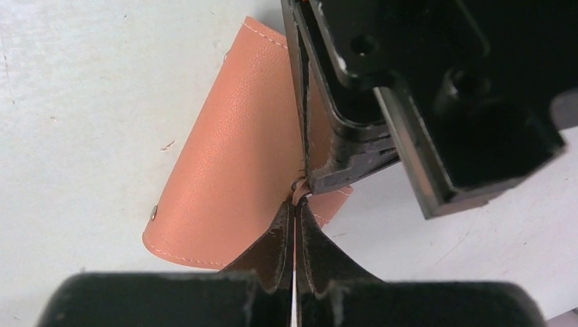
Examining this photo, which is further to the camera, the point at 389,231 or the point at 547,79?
the point at 389,231

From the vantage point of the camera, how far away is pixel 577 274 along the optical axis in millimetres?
385

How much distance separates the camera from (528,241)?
0.973 ft

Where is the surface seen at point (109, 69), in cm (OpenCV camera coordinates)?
(-6.3, -3.3, 11.9)

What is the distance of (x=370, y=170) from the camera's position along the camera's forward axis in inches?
4.85

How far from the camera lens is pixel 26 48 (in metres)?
0.109

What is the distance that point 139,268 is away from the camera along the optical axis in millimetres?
172

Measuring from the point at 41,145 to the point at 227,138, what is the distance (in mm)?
68

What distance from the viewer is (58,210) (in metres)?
0.142

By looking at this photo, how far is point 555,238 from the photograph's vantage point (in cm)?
31.2

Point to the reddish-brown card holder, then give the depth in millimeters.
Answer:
(230,157), 135 millimeters

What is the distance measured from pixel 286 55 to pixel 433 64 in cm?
8.1

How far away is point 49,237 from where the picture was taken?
147 millimetres

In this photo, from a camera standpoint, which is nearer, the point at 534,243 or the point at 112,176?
the point at 112,176

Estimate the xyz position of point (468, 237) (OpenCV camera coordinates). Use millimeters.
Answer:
(141, 58, 259)

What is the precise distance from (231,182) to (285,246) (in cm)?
5.5

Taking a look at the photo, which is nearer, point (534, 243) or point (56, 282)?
point (56, 282)

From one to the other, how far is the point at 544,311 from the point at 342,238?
39.4 cm
